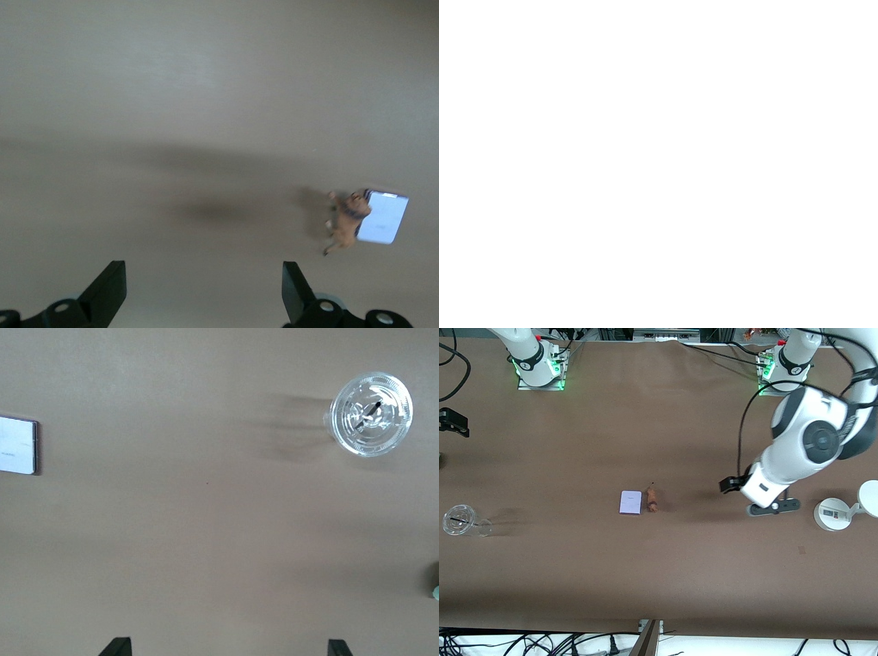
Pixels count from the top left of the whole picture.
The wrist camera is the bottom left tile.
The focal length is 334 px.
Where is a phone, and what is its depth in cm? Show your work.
Position in the image: (10, 444)
Endpoints: (10, 417), (10, 471)
Size in pixels = 471 − 417 = 54 px
Real size ≈ 8.6 cm
Distance from the camera = focal length × real size ÷ size in pixels = 334 × 8.6 ÷ 54 = 53.2 cm
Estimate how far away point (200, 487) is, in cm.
56.4
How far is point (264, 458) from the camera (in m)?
0.553
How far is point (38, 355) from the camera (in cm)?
50.3
